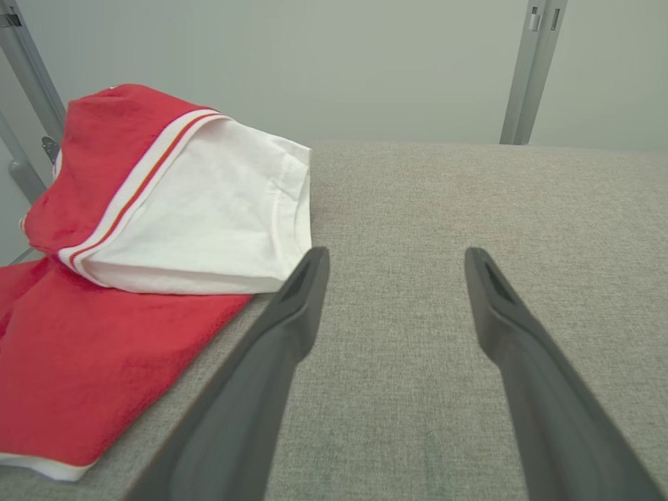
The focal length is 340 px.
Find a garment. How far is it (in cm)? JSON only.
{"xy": [168, 218], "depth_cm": 20.2}
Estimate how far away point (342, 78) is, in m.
0.67
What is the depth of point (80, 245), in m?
0.18
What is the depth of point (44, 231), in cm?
18.9
